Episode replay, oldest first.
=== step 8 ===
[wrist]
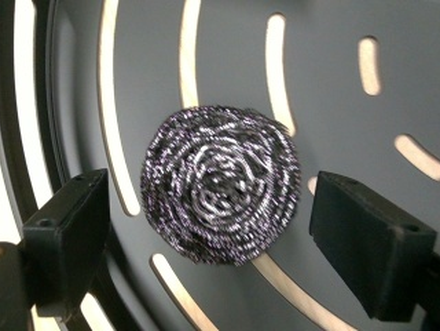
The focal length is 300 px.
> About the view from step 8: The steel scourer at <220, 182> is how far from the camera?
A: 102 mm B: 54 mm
A
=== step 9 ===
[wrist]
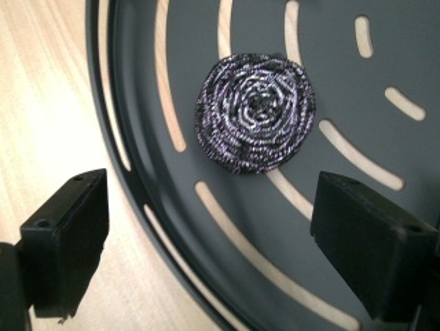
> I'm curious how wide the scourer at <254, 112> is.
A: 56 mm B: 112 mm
A
